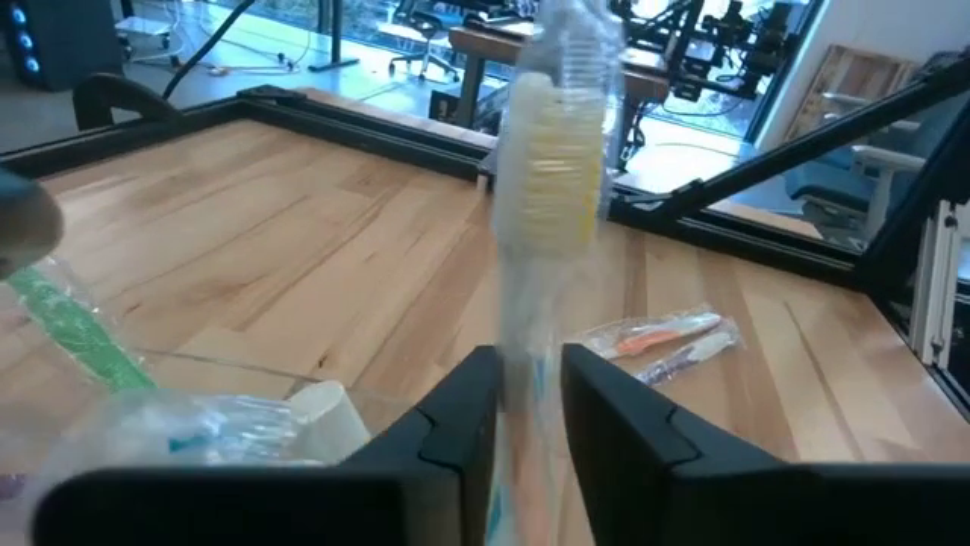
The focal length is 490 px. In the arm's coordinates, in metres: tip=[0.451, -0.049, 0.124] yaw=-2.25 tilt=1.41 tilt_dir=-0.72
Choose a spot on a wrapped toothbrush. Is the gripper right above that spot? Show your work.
Wrapped toothbrush: pixel (553, 167)
Where the gripper would land: (533, 363)
Error right in the picture ≈ -0.007 m, ignoring height (the point only appears right of the landing spot because of the viewpoint)
Error up in the picture ≈ 0.002 m
Picture right, in the arm's axes = (cos(yaw), sin(yaw)) = (cos(-2.25), sin(-2.25)) = (-0.628, -0.778)
Picture up, in the arm's axes = (-sin(yaw), cos(yaw)) = (0.778, -0.628)
Move = error right × picture right + error up × picture up = -0.007 × (-0.628, -0.778) + 0.002 × (0.778, -0.628) = (0.006, 0.004) m
New position = tip + move = (0.451, -0.049) + (0.006, 0.004) = (0.457, -0.045) m
Length of the move = √(0.006² + 0.004²) = 0.007 m
Lined up (within 0.02 m)? 0.007 < 0.02, so yes
